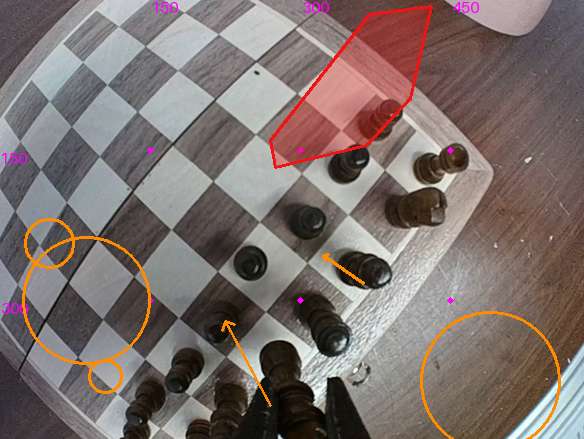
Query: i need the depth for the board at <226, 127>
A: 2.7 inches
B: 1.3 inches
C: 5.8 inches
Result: C
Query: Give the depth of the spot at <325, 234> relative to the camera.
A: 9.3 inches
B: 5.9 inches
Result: B
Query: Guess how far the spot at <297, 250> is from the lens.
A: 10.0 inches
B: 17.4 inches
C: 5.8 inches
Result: C
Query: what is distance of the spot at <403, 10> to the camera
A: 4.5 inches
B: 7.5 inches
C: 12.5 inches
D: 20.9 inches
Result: B
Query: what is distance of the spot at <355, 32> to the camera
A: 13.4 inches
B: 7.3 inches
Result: B
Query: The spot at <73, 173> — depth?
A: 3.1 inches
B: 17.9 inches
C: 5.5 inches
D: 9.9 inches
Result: C
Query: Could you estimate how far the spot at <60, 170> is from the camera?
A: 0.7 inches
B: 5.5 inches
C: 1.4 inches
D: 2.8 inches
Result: B
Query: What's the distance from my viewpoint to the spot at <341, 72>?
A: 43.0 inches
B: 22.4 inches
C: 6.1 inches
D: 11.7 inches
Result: C
